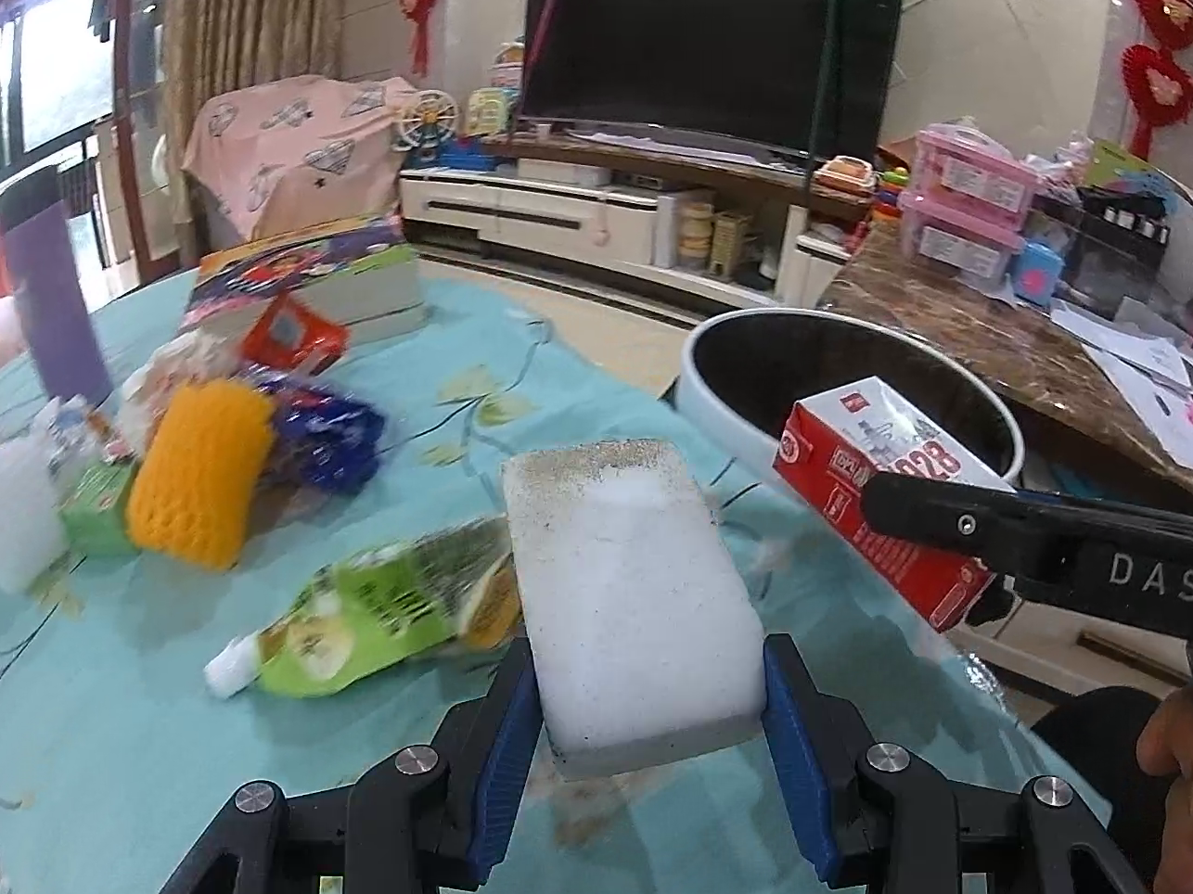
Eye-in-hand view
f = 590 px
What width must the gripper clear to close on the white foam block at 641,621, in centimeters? 5cm
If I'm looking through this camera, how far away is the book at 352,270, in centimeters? 35cm
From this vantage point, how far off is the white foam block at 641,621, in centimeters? 12cm
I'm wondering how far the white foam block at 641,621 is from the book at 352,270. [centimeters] 36cm
